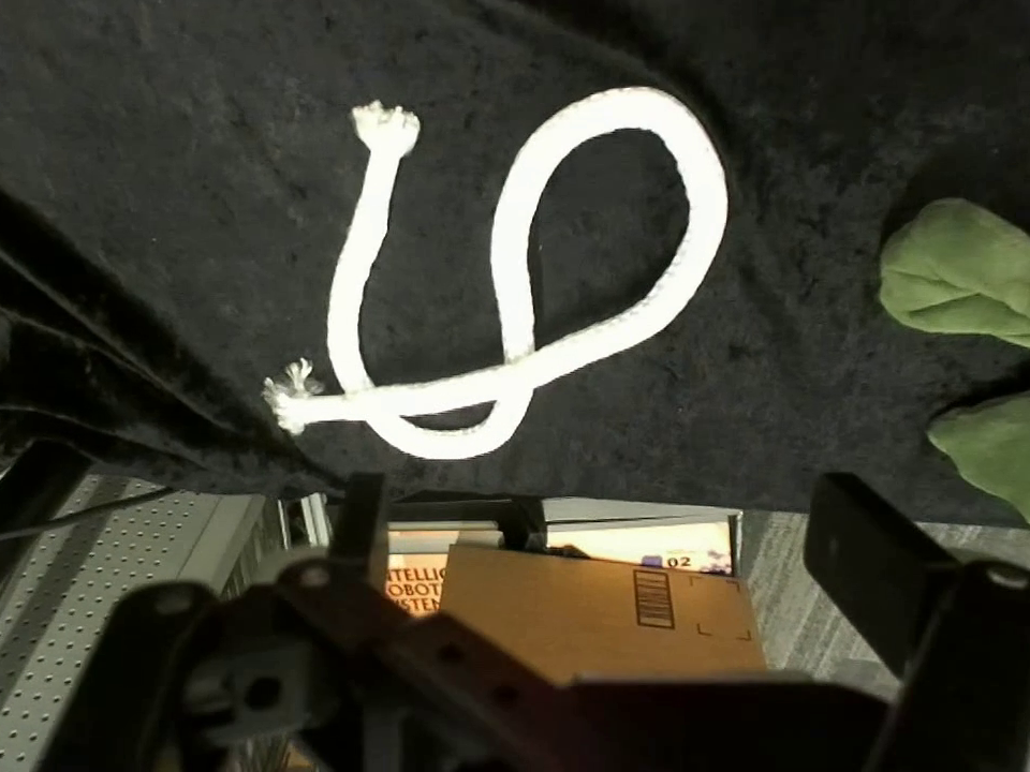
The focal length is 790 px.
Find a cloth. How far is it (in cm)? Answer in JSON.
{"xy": [146, 114], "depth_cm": 32.1}
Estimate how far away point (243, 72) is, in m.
0.306
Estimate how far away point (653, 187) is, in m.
0.308
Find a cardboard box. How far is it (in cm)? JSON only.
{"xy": [590, 618], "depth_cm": 85.1}
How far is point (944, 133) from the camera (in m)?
0.282
